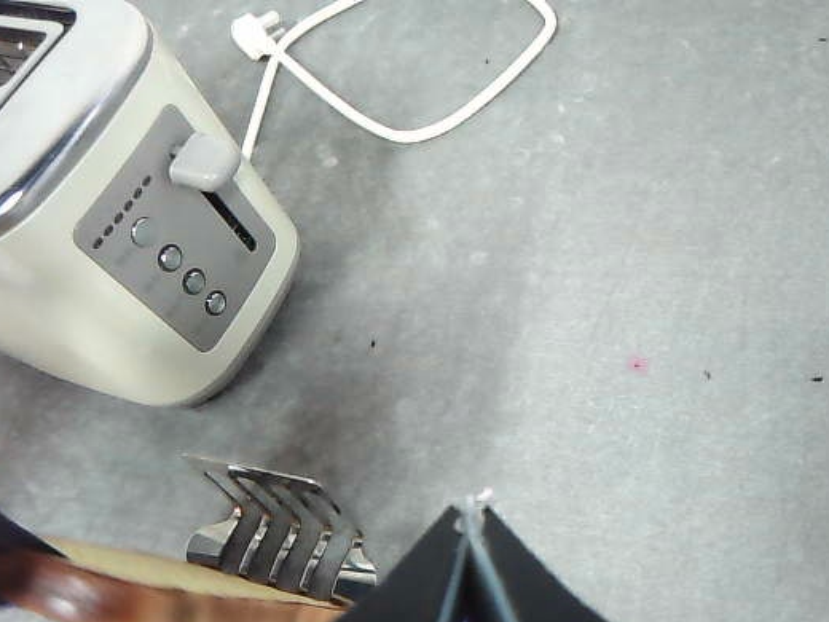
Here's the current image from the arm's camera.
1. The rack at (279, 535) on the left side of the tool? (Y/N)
Y
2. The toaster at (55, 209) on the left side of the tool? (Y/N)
Y
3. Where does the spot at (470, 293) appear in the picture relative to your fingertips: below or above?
above
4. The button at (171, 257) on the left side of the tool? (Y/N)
Y
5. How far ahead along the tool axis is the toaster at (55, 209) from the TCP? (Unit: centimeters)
19.1 cm
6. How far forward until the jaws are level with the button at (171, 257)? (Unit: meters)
0.243 m
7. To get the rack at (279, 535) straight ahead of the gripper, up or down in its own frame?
down
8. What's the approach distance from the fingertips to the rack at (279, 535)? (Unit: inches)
8.7 in
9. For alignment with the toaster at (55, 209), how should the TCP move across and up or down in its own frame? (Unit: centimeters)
left by 17.7 cm, up by 3.0 cm
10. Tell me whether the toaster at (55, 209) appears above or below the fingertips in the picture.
above
